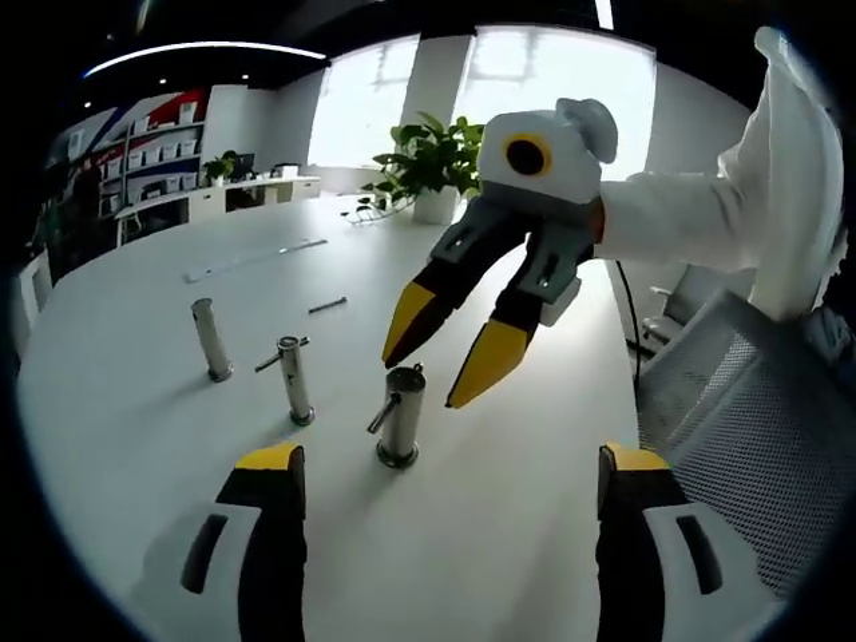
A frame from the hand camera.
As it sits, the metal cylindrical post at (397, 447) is 6.6 cm tall.
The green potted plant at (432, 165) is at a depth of 71.7 cm.
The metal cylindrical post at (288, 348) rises 6.4 cm from the table.
